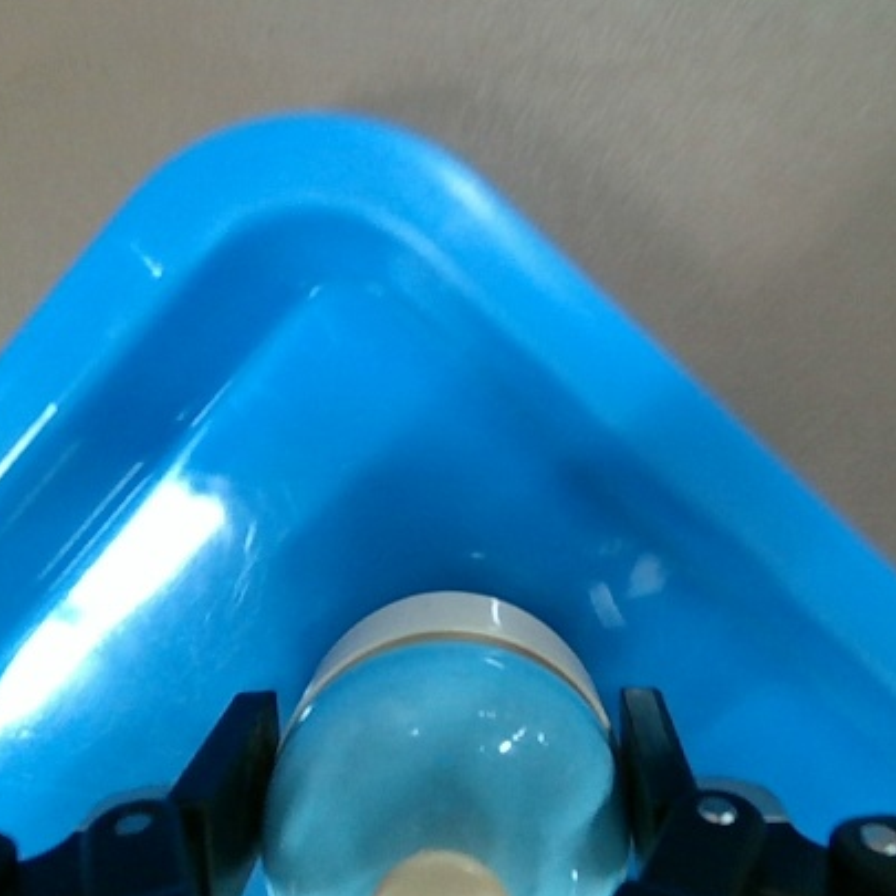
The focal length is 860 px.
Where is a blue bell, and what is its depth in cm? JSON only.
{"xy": [450, 764], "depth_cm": 12.1}
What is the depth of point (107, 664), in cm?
15.5
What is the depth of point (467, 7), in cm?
14.6
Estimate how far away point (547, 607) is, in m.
0.16
